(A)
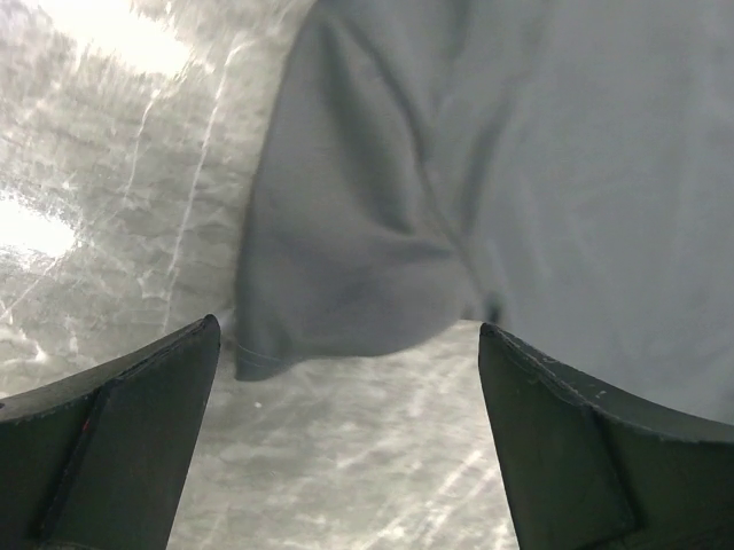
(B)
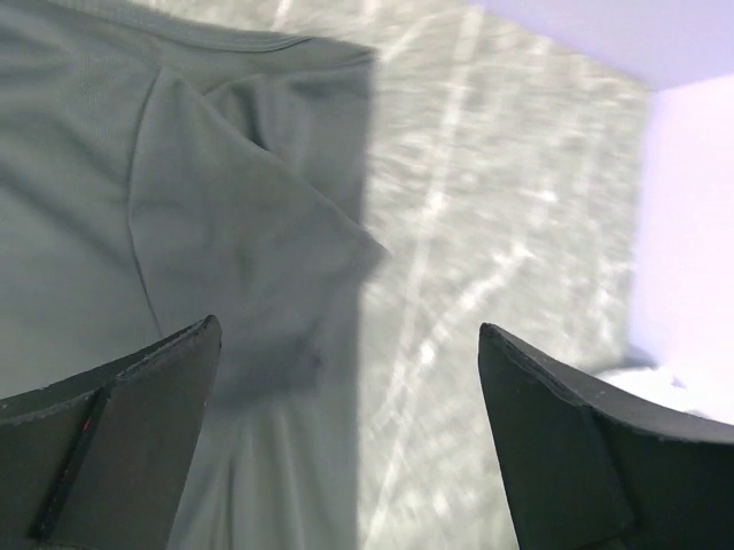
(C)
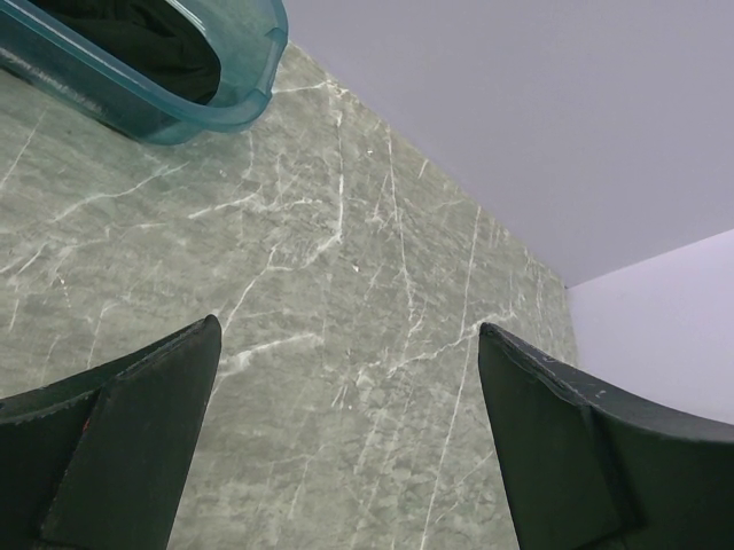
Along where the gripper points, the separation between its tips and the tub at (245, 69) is 354 mm.
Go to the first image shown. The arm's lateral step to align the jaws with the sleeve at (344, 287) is 5 mm to the left.
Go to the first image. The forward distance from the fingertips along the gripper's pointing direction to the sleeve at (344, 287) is 57 mm.
